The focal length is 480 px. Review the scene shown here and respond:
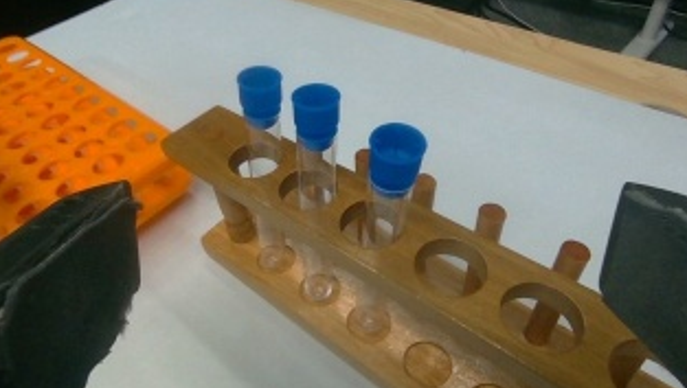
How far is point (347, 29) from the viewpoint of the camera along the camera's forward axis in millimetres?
448

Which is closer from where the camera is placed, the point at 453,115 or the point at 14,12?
the point at 453,115

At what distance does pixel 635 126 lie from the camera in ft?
1.071

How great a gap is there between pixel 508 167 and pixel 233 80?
23.4 cm

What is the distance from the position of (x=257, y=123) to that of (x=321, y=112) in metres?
0.033

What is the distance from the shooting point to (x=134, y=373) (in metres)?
0.225

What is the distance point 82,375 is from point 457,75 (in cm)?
36.0

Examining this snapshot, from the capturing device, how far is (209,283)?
0.259 meters

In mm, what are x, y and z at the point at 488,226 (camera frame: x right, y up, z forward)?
(55, -12, 184)

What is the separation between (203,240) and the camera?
261mm

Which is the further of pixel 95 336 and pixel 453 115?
pixel 453 115

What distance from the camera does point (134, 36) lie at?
1.552 ft

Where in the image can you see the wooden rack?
(468, 294)

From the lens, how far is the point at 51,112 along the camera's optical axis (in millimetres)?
296

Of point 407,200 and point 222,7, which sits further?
point 222,7

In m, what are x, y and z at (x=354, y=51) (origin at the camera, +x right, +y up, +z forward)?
(0.009, 0.127, 0.419)

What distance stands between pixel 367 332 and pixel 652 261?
15.4 cm

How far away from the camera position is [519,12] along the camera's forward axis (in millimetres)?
1777
